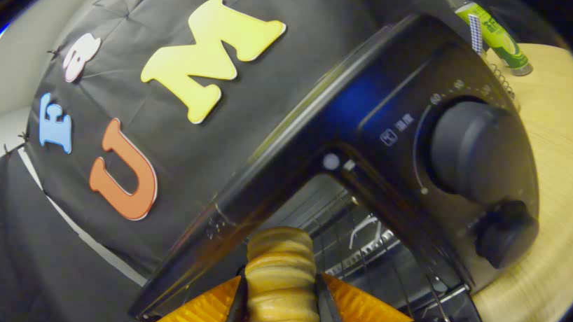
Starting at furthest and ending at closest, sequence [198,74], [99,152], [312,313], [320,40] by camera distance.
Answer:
[99,152]
[198,74]
[320,40]
[312,313]

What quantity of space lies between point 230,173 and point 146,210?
320mm

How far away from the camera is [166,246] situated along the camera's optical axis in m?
0.590

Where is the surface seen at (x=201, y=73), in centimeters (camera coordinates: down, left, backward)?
(-24.9, 20.0, -49.2)

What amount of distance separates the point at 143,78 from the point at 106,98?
181mm

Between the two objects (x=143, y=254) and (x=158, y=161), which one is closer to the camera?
(x=158, y=161)

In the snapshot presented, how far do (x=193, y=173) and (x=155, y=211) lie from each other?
199 mm

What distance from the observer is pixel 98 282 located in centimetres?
50.7

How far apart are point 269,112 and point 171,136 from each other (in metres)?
0.257

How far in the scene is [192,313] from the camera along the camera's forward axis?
79mm

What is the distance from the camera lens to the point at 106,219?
2.015ft

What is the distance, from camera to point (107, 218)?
2.007 ft

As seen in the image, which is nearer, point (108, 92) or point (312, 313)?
point (312, 313)

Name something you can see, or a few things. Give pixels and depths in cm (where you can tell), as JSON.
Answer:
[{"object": "smaller knob", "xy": [504, 232]}, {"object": "black cloth booth wall", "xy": [36, 260]}, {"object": "black toaster oven", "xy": [387, 106]}, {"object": "ridged golden bread roll", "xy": [280, 295], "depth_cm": 10.5}, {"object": "large round knob", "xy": [474, 148]}, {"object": "green bottle", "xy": [492, 33]}]

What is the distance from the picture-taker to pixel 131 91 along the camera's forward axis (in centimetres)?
53.6

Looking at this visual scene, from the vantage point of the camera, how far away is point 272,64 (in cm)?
45.8

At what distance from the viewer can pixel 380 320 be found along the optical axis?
7.3cm

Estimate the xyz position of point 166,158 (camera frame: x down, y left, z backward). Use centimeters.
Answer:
(-1.6, 30.8, -53.5)
